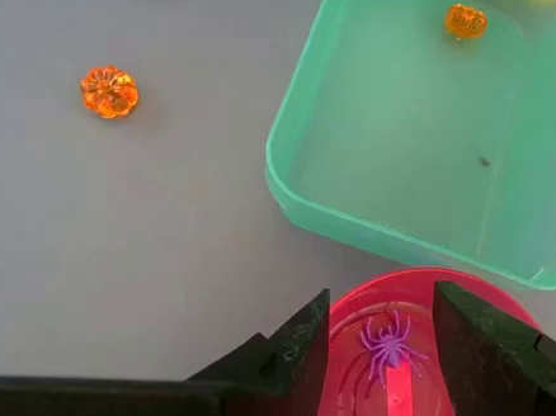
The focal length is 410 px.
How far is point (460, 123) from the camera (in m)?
0.234
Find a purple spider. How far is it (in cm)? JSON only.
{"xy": [387, 343], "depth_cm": 19.4}
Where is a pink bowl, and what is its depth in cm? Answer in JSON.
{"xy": [358, 401], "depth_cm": 19.0}
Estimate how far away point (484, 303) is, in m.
0.088
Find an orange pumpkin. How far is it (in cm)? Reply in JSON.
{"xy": [111, 91], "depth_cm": 18.8}
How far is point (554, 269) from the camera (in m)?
0.166
